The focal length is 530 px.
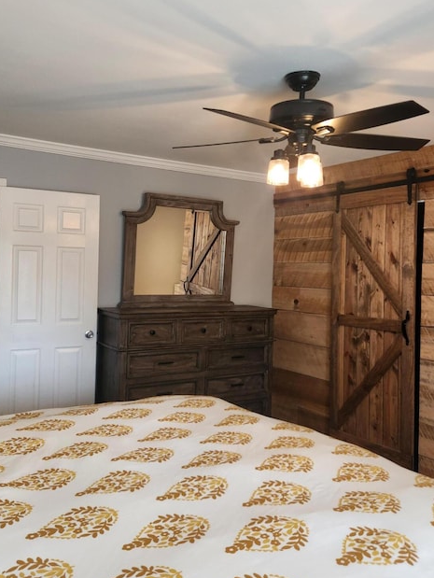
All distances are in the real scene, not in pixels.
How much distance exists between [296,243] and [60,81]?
2807 millimetres

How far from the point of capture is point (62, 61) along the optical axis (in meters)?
2.32

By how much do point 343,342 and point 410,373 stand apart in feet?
2.18

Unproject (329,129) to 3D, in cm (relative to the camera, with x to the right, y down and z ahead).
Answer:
(49, -70, 234)

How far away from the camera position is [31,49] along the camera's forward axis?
220 cm

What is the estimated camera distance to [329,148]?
386cm

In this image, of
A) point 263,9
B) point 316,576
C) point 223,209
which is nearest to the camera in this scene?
point 316,576

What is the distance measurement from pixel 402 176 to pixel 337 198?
62 cm

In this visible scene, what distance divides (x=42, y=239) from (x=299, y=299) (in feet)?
7.51

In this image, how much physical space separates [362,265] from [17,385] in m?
2.73

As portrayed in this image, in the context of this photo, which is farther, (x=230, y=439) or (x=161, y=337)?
(x=161, y=337)

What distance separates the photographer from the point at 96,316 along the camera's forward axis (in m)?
4.08

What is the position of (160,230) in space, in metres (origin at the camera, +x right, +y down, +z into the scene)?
(-0.47, -0.49, 4.41)

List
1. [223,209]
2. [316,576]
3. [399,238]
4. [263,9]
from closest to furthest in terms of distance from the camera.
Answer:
1. [316,576]
2. [263,9]
3. [399,238]
4. [223,209]

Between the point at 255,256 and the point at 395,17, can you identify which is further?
the point at 255,256

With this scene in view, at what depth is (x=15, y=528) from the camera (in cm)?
137

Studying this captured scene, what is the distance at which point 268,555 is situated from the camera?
1.31 metres

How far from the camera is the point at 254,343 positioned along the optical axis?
446cm

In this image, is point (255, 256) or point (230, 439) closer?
point (230, 439)

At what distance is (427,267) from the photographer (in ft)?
12.3

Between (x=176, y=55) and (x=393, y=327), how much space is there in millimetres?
2593

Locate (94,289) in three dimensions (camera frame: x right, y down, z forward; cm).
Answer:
(-94, 1, 406)

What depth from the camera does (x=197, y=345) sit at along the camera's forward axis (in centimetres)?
416
